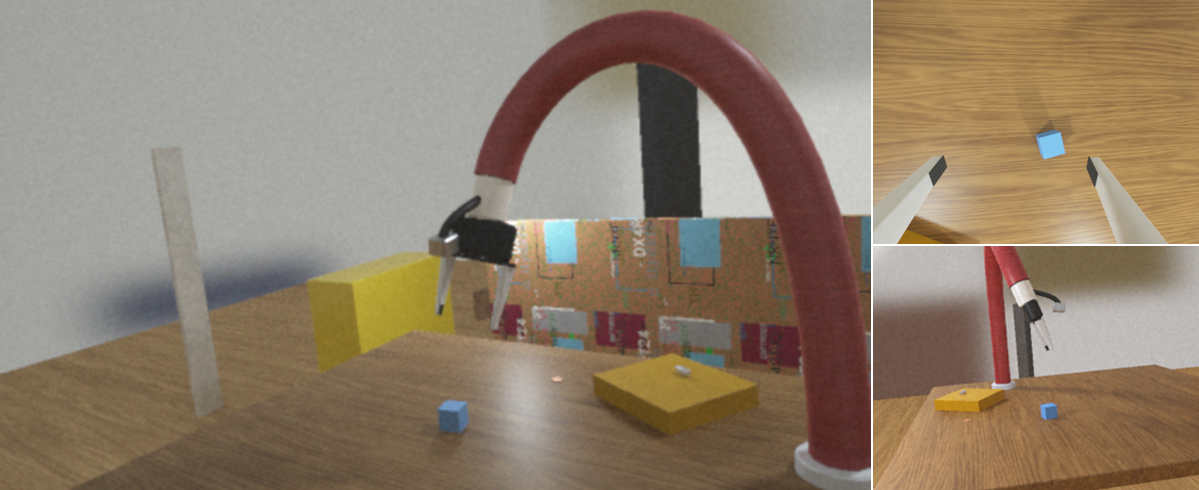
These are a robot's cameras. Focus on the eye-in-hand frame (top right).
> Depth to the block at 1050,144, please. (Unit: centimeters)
25 cm
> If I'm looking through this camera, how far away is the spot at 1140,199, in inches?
13 in
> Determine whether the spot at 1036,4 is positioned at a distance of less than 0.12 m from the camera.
no
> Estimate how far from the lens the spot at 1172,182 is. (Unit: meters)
0.33 m
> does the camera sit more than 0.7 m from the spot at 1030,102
no
